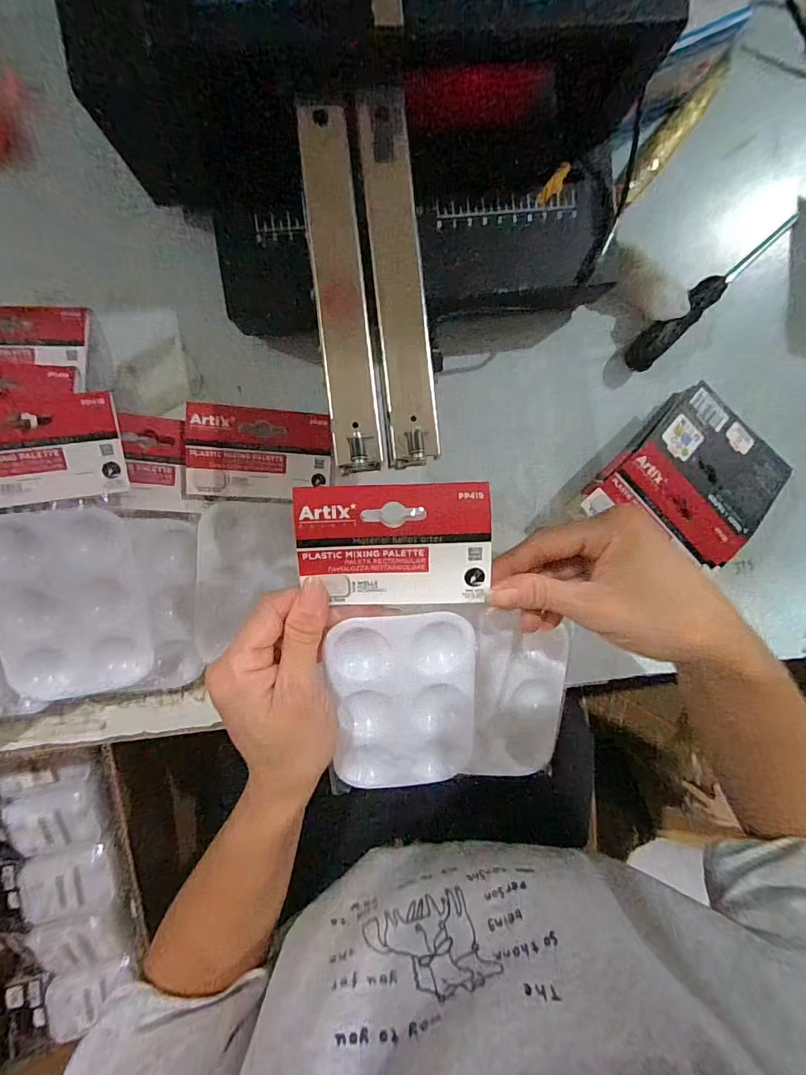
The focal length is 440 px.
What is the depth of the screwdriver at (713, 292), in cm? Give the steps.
Edges: (631, 371), (798, 211)
Real size across the view ≈ 17.6 cm
Size in pixels = √((798 − 631)² + (371 − 211)²) = 231 px
Depth = focal length × real size ÷ size in pixels = 440 × 17.6 ÷ 231 = 33.5 cm
